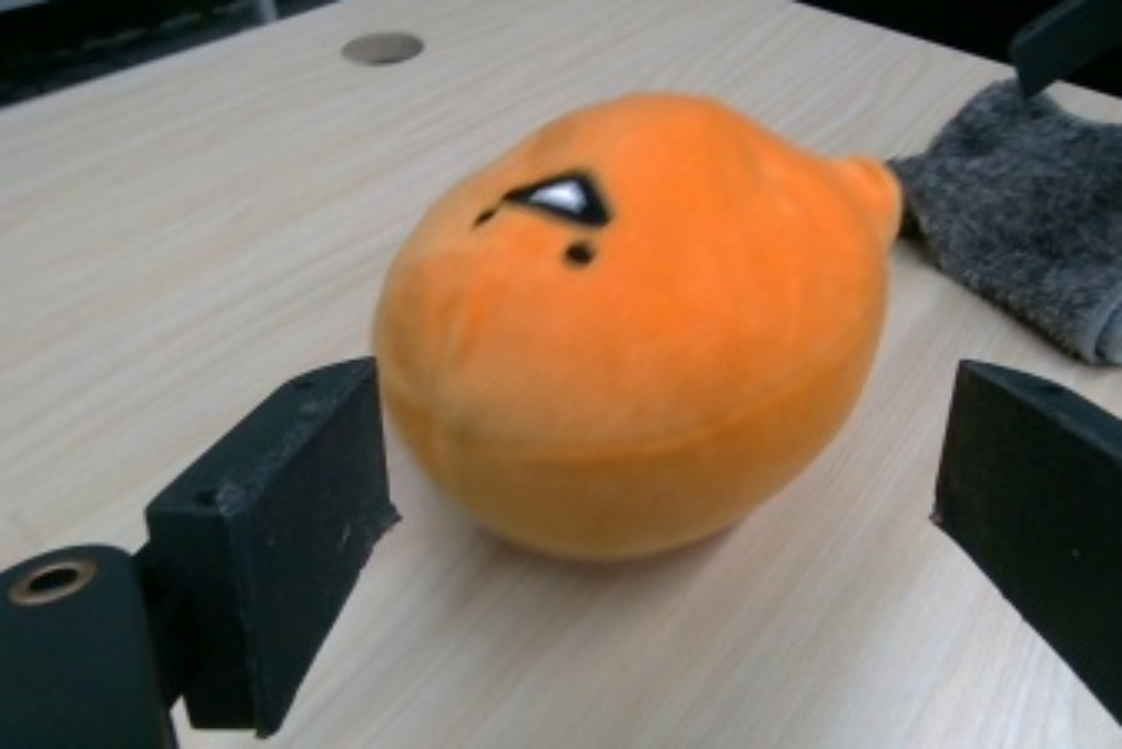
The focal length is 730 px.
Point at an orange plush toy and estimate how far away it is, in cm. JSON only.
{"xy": [630, 314], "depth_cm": 14.2}
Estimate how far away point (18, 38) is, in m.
1.824
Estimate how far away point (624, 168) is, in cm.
15.2
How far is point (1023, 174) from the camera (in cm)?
27.9
